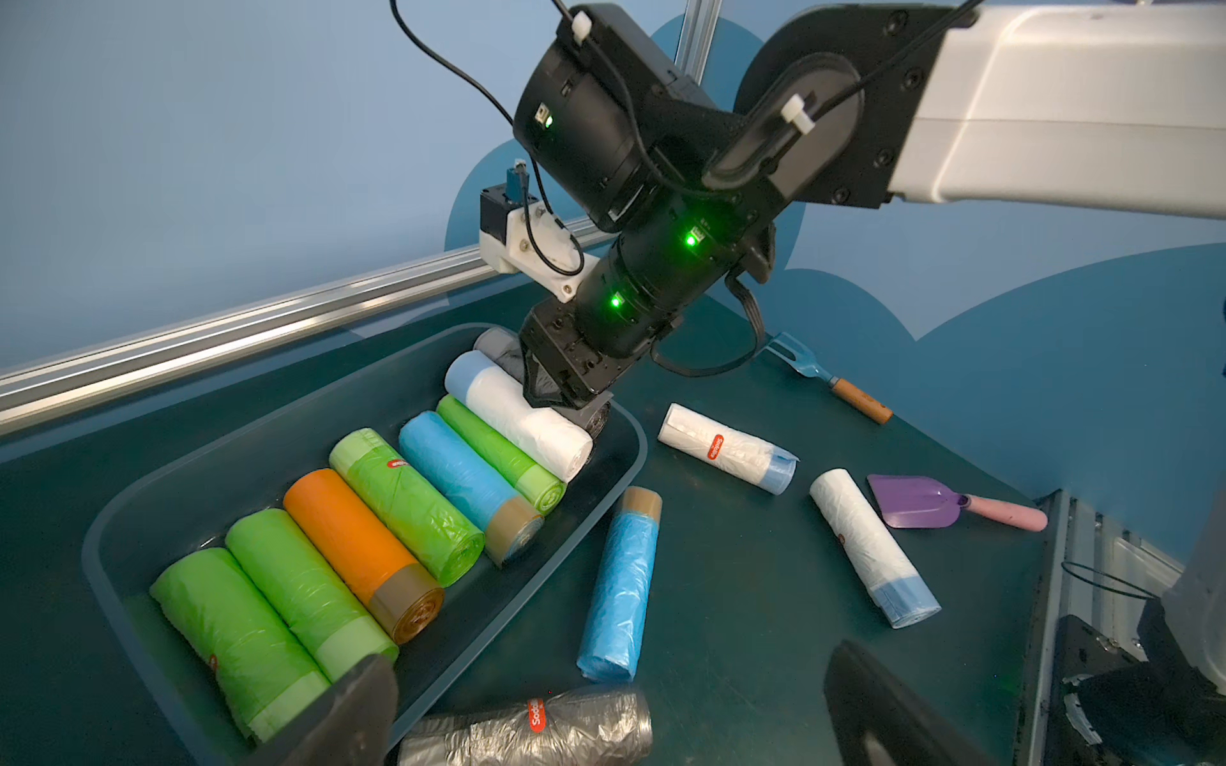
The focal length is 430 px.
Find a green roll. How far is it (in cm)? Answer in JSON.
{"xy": [270, 679], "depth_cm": 25.2}
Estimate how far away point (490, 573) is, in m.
0.354
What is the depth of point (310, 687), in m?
0.256
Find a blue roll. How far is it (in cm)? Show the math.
Position in the image: (436, 450)
Endpoints: (413, 418), (525, 547)
Size in the image = sqrt((525 - 413)**2 + (547 - 418)**2) = 171 px
Real size ~ 14.7 cm
Depth = focal length * real size / size in the image = 430 * 14.7 / 171 = 37.0 cm
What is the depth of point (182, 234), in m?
0.359
